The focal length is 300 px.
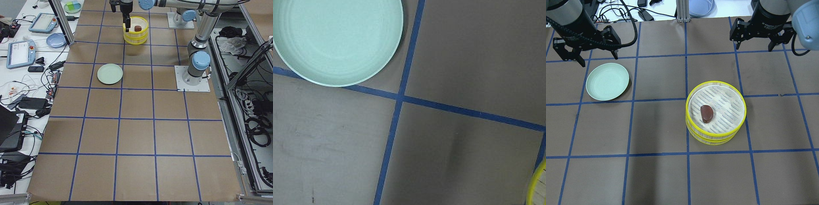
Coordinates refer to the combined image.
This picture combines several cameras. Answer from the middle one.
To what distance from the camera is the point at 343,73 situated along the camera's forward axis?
47.1cm

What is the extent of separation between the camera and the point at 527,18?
485 millimetres

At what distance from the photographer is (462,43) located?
0.483 m

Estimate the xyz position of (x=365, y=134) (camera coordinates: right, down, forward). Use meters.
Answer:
(-0.071, 0.052, 0.489)

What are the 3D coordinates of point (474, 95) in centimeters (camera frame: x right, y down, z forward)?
(10.3, -1.0, 49.2)

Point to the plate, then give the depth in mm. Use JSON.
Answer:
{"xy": [335, 17], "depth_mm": 466}

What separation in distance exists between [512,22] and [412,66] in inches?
6.71

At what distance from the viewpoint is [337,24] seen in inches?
18.39

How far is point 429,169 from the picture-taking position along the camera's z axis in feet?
1.638

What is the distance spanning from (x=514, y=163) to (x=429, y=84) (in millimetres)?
189

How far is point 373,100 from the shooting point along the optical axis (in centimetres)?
48.4

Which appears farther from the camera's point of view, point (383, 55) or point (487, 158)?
point (487, 158)

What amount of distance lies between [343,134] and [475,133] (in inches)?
8.36

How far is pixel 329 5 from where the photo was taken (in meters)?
0.463

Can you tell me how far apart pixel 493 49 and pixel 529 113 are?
11.8 centimetres

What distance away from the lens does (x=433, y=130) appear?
0.494 metres
